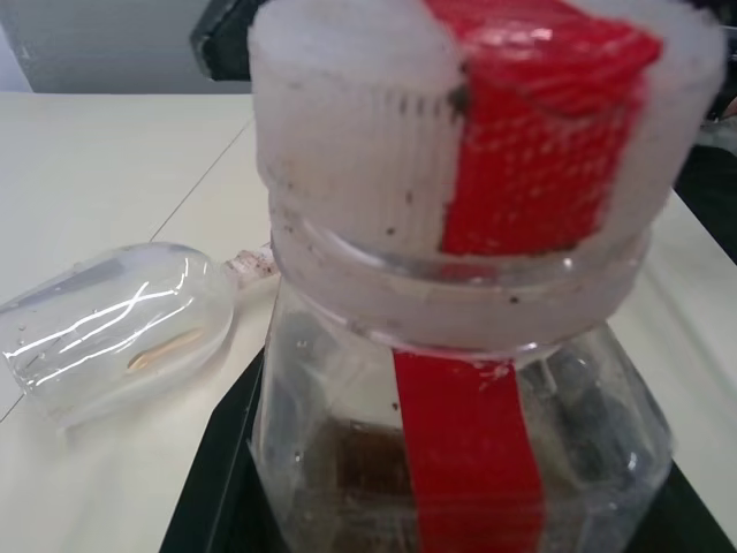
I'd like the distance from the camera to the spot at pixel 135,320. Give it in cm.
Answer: 21.3cm
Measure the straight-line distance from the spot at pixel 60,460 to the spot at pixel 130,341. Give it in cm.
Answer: 5.8cm
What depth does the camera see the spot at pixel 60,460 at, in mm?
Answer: 199mm
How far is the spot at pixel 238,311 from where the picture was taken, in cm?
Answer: 26.4cm
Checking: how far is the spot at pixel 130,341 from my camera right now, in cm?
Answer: 21.5cm
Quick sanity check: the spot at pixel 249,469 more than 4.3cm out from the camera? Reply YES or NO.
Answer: YES
